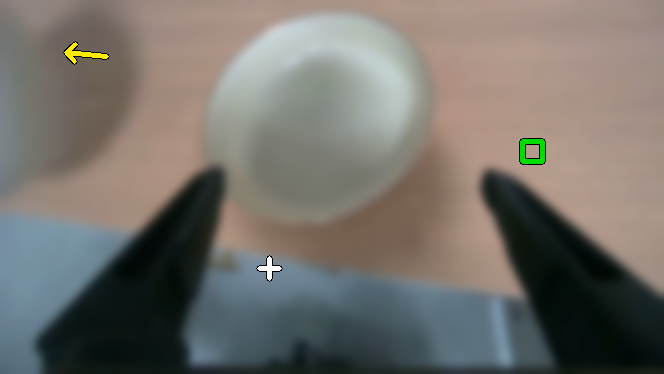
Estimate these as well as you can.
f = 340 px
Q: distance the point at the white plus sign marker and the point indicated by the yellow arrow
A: ~78.0 centimeters.
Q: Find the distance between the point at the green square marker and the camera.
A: ~18.4 centimeters.
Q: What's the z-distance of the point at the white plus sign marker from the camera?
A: ~99.7 centimeters.
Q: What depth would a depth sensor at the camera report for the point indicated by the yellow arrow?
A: ~31.1 centimeters.
